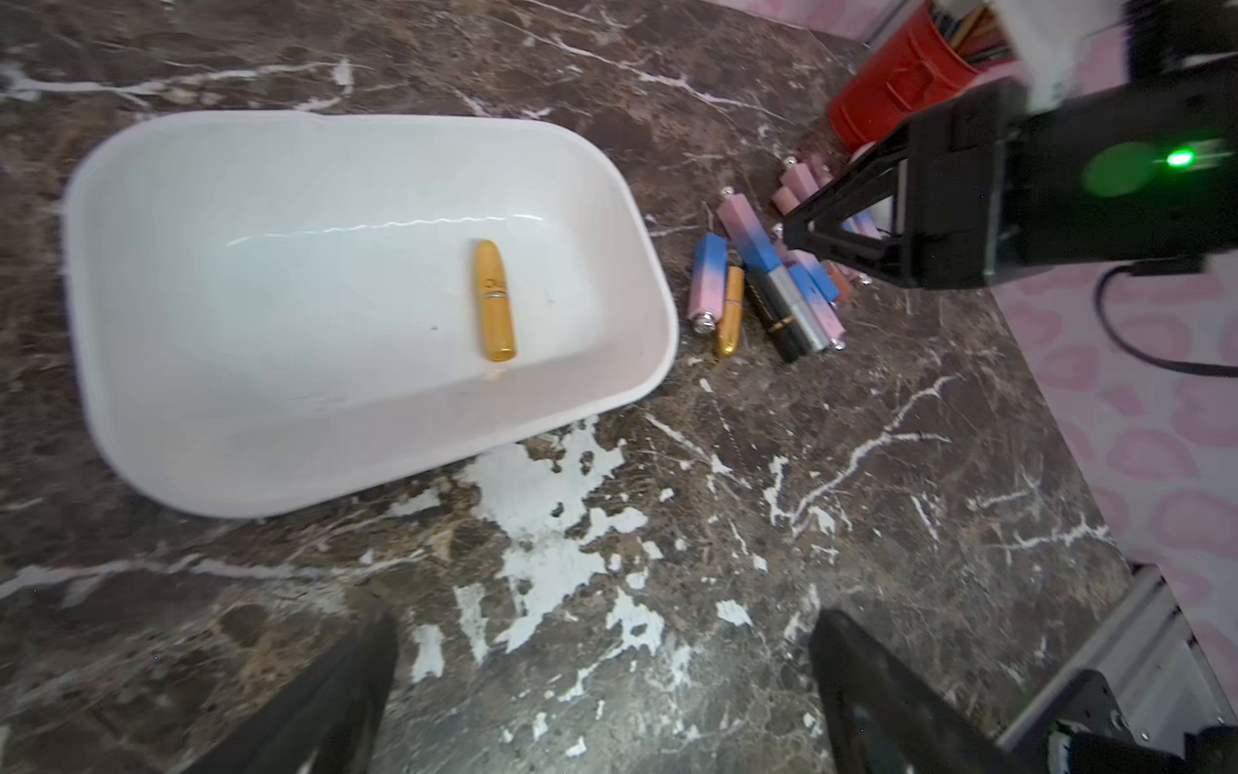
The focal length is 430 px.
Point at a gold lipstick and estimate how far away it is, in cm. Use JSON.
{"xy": [494, 301], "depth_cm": 25.8}
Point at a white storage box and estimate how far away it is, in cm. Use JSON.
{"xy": [652, 282], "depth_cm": 25.7}
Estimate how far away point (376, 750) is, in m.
0.19
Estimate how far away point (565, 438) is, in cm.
27.0
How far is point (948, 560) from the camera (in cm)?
36.5
